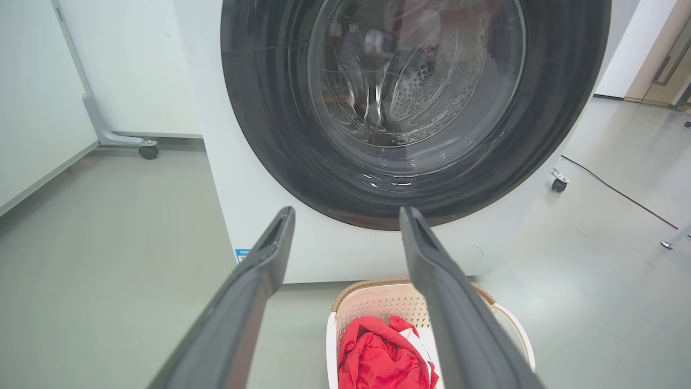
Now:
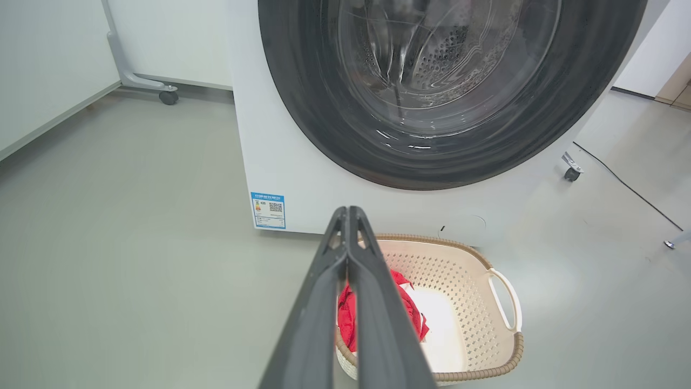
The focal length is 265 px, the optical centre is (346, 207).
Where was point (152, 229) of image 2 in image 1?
[134, 297]
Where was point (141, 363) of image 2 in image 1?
out of view
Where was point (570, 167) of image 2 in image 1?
[556, 178]
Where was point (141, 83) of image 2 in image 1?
[119, 141]
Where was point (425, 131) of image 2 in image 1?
[407, 171]
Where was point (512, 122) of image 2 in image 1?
[493, 154]
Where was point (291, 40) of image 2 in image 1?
[259, 99]
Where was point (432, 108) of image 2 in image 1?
[411, 145]
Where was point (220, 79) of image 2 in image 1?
[196, 130]
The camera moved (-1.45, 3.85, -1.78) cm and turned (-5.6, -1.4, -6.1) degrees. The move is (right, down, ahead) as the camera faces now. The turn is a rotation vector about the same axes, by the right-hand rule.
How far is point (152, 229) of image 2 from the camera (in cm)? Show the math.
In image 1: (134, 297)
Lens distortion: too large to triangulate
Depth by eye ≈ 60.8 cm
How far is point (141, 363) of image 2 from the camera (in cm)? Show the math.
In image 1: out of view, so can't triangulate
Depth by eye ≈ 41.6 cm
